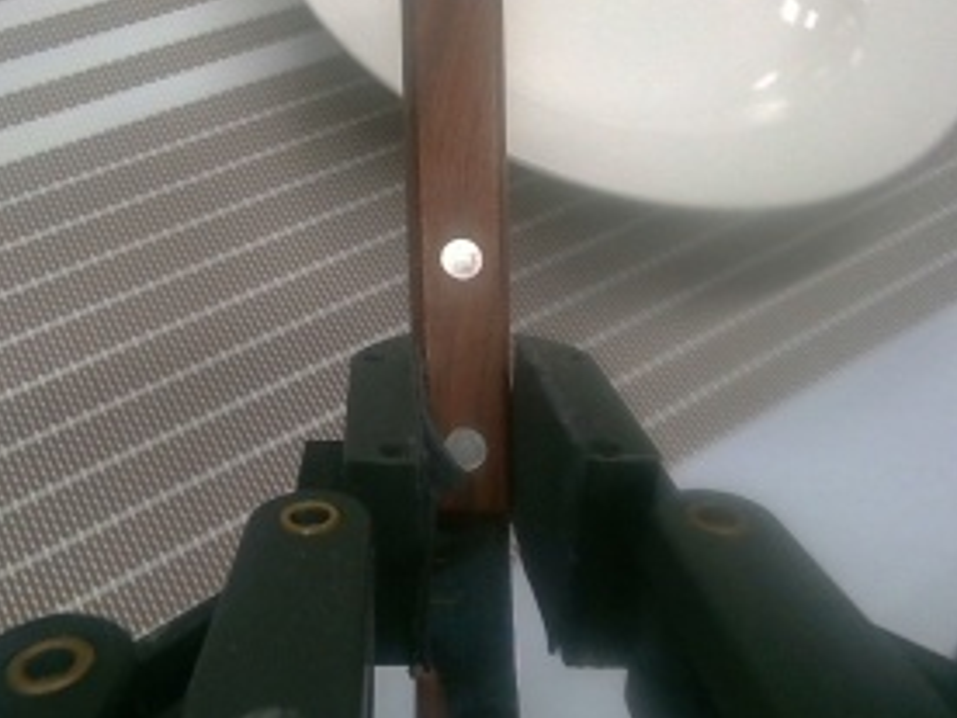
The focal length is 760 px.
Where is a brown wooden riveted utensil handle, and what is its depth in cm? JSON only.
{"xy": [473, 390], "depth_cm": 9.6}
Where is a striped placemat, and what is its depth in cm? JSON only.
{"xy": [98, 143], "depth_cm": 20.3}
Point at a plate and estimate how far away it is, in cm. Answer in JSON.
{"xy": [747, 91], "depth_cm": 22.5}
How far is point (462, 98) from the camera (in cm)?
9.9
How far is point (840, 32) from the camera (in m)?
0.23
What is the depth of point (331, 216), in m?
0.20
